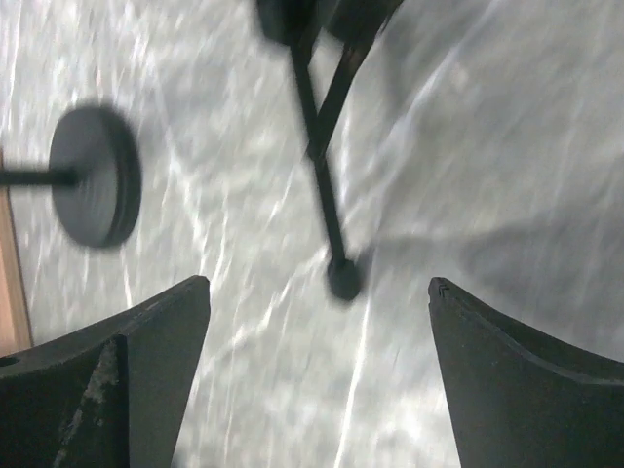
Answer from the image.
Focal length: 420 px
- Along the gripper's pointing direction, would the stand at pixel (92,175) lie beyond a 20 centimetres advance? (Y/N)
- N
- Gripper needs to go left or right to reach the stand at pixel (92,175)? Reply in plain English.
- Left, that's it.
